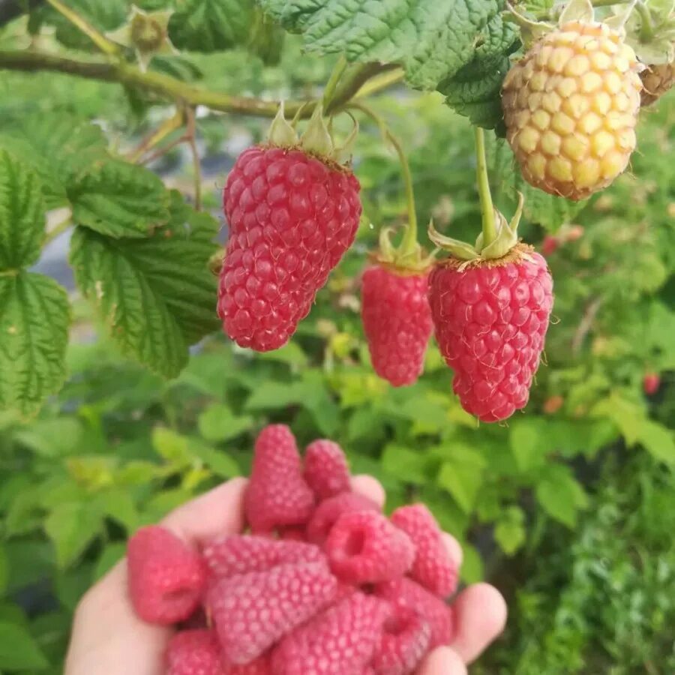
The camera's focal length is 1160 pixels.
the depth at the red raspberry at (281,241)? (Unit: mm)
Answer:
Around 219 mm.
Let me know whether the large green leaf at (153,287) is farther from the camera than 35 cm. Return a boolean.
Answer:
false
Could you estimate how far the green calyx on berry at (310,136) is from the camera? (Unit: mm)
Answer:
The green calyx on berry at (310,136) sits about 220 mm away.
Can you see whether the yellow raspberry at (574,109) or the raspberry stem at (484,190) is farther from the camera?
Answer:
Probably the raspberry stem.
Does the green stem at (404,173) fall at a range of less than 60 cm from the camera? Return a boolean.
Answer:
true
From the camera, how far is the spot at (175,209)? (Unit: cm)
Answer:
About 28.5 cm.
